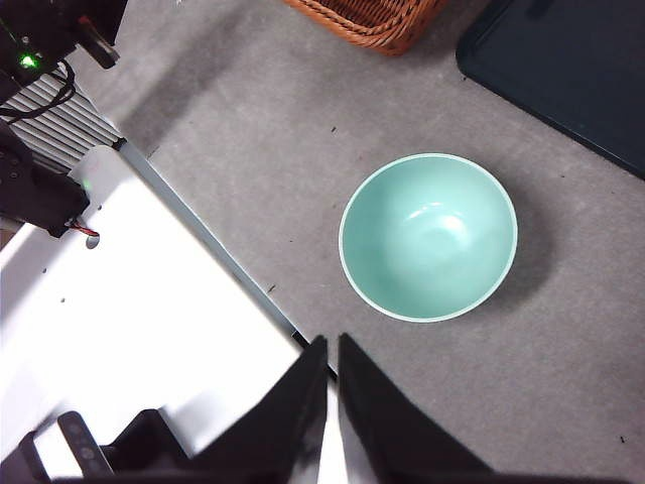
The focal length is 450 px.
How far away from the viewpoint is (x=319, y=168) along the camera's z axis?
1.368ft

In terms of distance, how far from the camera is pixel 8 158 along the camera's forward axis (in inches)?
16.11

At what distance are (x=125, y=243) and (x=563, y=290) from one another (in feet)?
1.342

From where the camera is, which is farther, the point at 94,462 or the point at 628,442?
the point at 94,462

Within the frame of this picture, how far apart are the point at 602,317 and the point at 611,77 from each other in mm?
181

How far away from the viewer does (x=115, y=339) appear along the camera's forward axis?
0.444 metres

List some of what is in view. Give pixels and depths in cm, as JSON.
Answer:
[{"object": "teal bowl", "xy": [428, 236], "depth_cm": 36.2}]

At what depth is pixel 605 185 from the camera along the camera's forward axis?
327 mm

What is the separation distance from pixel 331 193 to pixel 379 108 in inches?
3.52

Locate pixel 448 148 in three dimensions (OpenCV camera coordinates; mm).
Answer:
(99, -77, 379)

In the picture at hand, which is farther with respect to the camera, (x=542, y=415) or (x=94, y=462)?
(x=94, y=462)

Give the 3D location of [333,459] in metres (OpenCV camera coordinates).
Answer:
(0.002, 0.163, 0.340)

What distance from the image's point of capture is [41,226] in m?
0.480

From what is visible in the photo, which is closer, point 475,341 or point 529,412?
point 529,412

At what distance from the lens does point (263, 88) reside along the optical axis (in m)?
0.469

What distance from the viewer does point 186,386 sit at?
0.401 metres

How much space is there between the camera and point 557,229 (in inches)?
13.03

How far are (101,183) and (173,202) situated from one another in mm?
106
